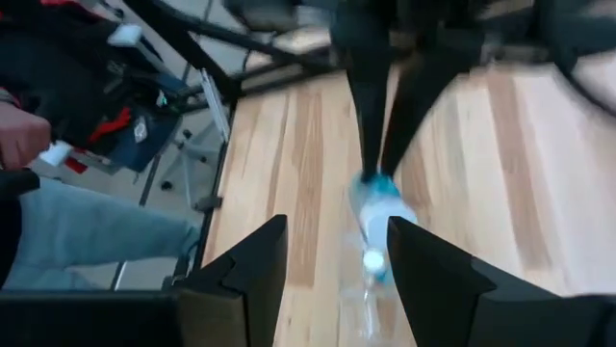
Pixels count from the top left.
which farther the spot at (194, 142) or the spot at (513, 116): the spot at (194, 142)
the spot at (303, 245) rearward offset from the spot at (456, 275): 43.0 centimeters
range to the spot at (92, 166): 154.1 centimeters
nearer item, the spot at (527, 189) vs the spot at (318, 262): the spot at (527, 189)
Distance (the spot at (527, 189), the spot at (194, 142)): 182.9 centimeters
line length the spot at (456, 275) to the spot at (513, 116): 45.7 centimeters
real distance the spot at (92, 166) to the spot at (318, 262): 153.9 centimeters
